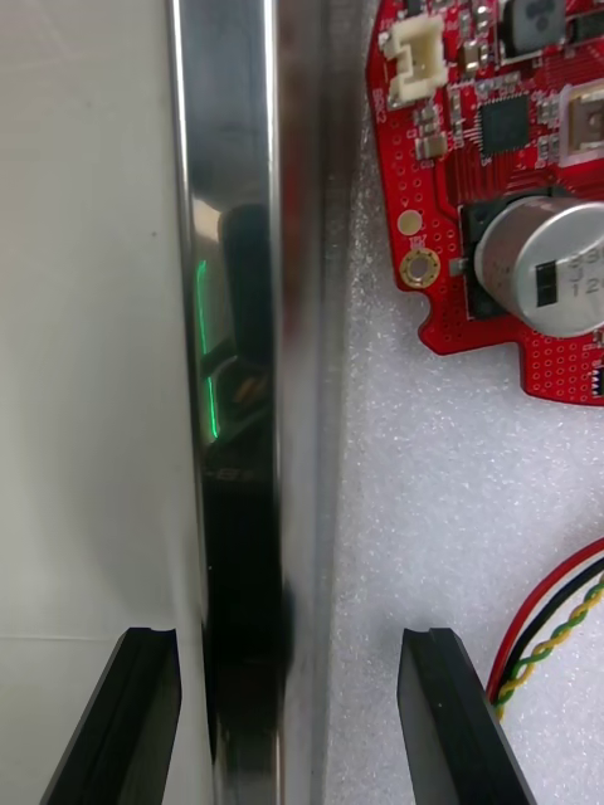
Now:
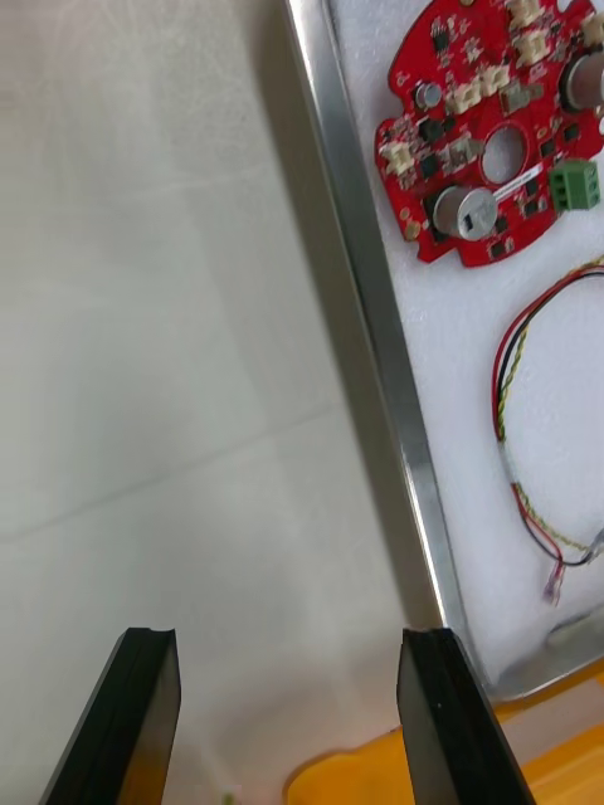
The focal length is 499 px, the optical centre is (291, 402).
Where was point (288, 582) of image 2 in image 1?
out of view
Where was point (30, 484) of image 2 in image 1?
out of view
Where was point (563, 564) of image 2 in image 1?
out of view
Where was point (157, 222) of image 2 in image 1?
out of view
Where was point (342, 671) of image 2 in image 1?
out of view
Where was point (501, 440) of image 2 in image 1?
out of view
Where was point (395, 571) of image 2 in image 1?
out of view
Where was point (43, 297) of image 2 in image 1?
out of view
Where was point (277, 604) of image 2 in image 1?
out of view
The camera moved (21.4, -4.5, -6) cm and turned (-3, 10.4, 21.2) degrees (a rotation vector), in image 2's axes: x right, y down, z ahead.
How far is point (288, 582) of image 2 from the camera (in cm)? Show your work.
Same point in image 1: out of view, so can't triangulate
Estimated depth ≈ 22.1 cm
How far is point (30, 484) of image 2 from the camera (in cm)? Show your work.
Same point in image 1: out of view, so can't triangulate
Estimated depth ≈ 17.8 cm
